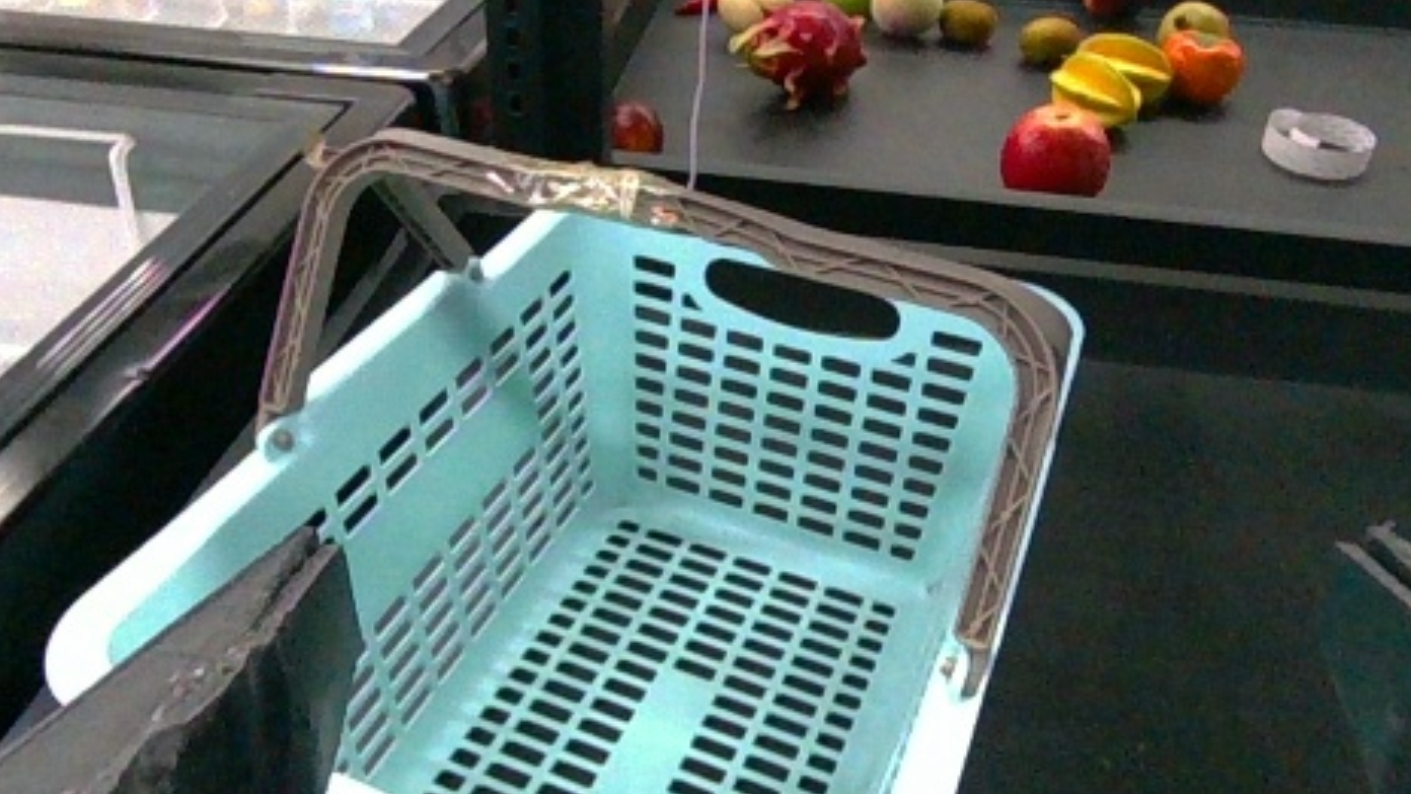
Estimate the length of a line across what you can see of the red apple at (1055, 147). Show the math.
Physical span ~ 9.0 cm
Opposite edges: (1005, 143), (1108, 153)
Apparent span = sqrt((1108 - 1005)**2 + (153 - 143)**2) = 103 px
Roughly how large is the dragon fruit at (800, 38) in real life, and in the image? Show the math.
Physical span ~ 10.4 cm
Opposite edges: (775, 13), (846, 84)
Apparent span = sqrt((846 - 775)**2 + (84 - 13)**2) = 100 px
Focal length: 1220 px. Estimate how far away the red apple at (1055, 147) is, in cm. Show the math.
Depth = focal length * physical span / apparent span = 1220 * 9.0 / 103 = 106.6 cm
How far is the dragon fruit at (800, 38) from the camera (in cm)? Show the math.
Depth = focal length * physical span / apparent span = 1220 * 10.4 / 100 = 126.9 cm
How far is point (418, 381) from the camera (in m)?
0.534
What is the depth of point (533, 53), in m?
0.874
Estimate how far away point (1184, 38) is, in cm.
132.3
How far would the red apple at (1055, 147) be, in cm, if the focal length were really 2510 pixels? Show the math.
Depth = focal length * physical span / apparent span = 2510 * 9.0 / 103 = 219.3 cm
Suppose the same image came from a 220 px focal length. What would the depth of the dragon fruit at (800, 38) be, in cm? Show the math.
Depth = focal length * physical span / apparent span = 220 * 10.4 / 100 = 22.9 cm
